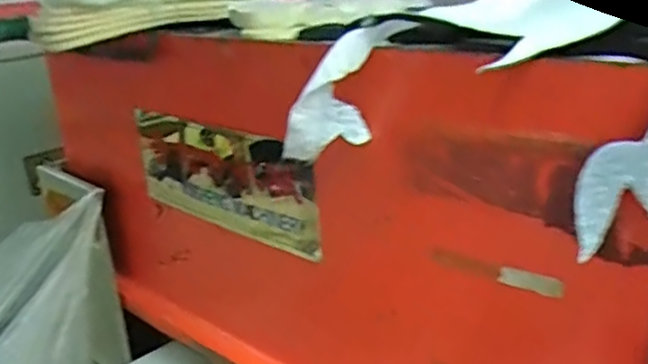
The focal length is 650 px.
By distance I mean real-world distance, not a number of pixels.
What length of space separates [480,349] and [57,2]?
1.669ft

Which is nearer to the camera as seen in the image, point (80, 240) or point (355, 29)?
point (355, 29)

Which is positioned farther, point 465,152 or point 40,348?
point 40,348

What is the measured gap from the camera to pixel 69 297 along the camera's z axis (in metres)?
0.75

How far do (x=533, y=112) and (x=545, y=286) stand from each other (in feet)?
0.35

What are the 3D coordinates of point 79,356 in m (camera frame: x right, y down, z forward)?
(-0.292, 0.208, 0.773)

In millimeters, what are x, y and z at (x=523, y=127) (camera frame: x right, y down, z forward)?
(121, -33, 393)

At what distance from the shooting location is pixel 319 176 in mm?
534

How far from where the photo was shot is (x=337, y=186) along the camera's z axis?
0.55 meters

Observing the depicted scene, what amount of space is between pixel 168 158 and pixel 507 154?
1.313 ft

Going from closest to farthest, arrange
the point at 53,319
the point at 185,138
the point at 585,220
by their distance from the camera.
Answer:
1. the point at 585,220
2. the point at 185,138
3. the point at 53,319

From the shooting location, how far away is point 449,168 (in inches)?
16.87

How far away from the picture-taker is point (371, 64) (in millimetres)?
433

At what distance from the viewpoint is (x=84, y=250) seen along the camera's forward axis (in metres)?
0.75

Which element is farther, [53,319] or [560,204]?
[53,319]

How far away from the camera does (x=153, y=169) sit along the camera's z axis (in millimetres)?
705

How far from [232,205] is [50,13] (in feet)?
0.80

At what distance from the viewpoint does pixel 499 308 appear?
599 mm

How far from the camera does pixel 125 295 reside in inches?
32.40

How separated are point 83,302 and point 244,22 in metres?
0.41

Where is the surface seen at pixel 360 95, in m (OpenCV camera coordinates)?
(0.025, -0.059, 0.445)

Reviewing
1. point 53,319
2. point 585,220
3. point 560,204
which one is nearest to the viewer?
point 585,220

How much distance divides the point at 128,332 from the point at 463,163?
1.919 feet
